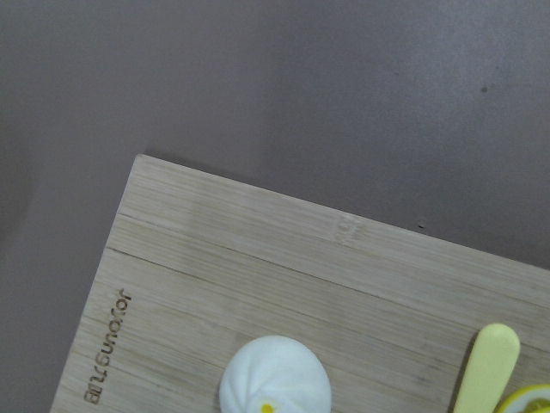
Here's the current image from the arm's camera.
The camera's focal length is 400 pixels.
is the surface at (x=411, y=399) behind the surface at (x=41, y=159) depth-wise
(Y/N) N.
How far off is the surface at (x=132, y=277) from whoever took this picture? Roughly 10.0 inches from the viewpoint.
How far is the surface at (x=41, y=159) to the surface at (x=212, y=190)? About 5.4 inches apart.
